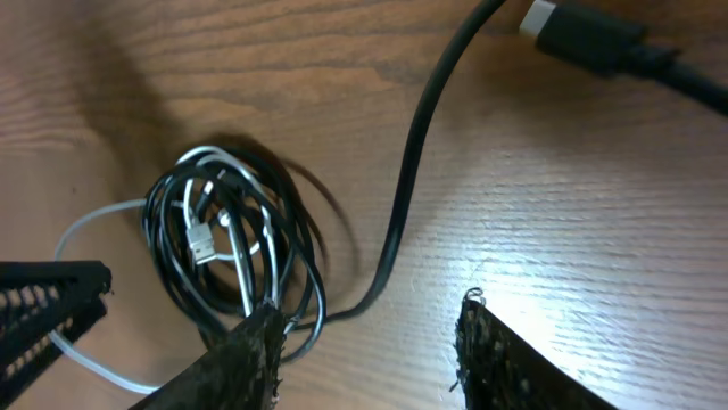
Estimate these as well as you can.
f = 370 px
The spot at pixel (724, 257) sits 0.127 metres from the camera.
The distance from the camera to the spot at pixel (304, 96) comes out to 0.197 metres.
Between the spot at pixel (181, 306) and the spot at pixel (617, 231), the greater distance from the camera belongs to the spot at pixel (181, 306).
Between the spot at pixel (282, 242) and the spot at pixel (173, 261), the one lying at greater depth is the spot at pixel (173, 261).
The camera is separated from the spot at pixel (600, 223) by 0.143 metres.
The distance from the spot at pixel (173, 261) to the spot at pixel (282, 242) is 0.091 metres.
